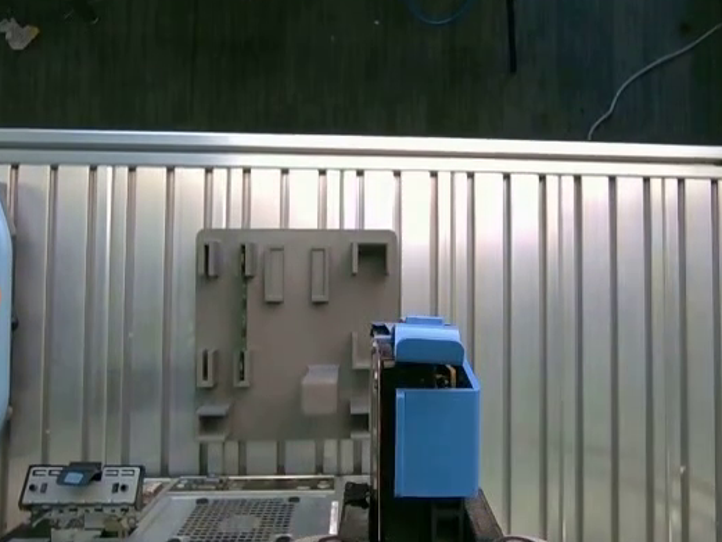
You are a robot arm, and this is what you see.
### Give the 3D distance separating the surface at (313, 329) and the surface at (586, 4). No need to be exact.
approx. 132 centimetres

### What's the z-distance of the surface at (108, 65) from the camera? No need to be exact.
approx. 139 centimetres

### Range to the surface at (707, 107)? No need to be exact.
approx. 142 centimetres

